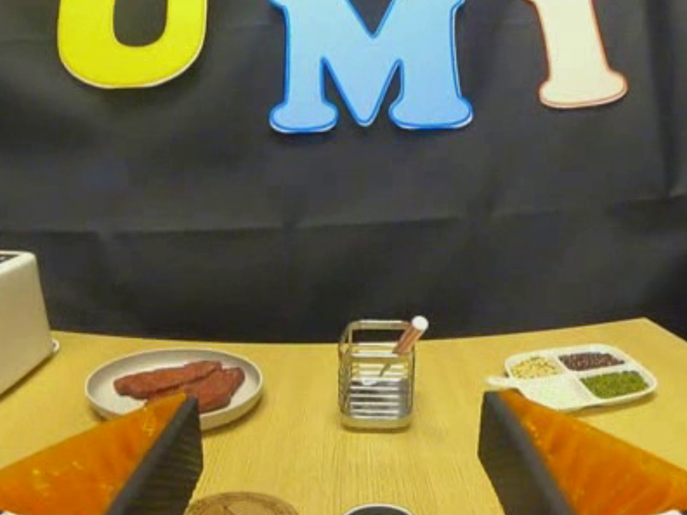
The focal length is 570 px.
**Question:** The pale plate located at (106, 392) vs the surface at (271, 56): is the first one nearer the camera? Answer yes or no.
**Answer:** yes

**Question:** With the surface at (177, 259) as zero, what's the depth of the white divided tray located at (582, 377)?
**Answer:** about -311 mm

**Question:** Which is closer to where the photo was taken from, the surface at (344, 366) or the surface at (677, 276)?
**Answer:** the surface at (344, 366)

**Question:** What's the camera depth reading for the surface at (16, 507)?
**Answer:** about 86 mm

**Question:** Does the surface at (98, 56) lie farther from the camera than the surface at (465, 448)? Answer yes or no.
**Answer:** yes

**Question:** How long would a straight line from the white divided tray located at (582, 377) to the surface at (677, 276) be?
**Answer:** about 411 mm

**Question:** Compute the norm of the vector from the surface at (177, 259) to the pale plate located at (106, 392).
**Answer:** about 353 mm

